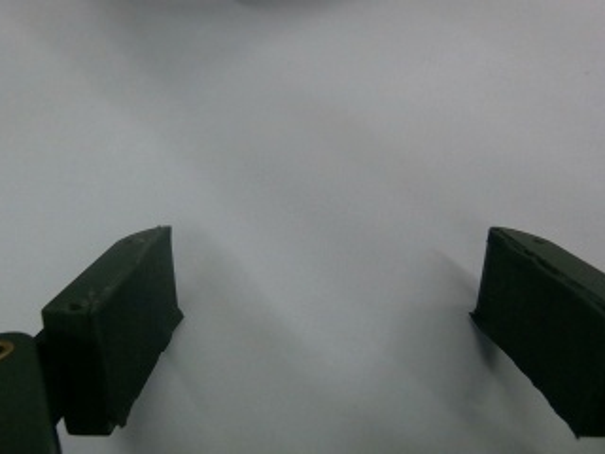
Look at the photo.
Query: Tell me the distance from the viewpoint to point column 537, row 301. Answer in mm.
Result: approx. 85 mm
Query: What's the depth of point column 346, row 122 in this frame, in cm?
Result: approx. 15.9 cm
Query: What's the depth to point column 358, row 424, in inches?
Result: approx. 5.0 in
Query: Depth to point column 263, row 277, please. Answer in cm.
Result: approx. 14.1 cm
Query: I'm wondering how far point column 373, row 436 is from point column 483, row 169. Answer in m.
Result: approx. 0.100 m
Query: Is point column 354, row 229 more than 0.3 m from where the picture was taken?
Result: no
